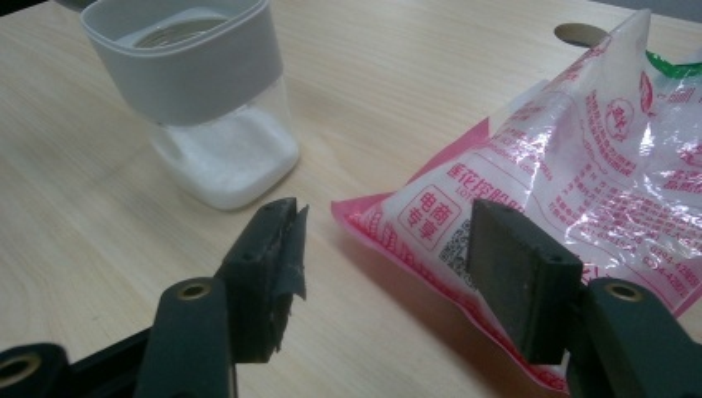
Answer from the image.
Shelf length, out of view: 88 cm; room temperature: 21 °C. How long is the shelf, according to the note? 88 cm
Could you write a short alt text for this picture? An open black gripper over a light wooden table with a clear and grey container and a pink and white plastic package.
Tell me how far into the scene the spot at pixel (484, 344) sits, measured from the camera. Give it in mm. 162 millimetres.
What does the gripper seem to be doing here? It seems to be reaching toward items on a table with its jaws open.
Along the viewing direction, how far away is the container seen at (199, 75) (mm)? 150 millimetres.
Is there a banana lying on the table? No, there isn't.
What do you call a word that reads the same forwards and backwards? A palindrome
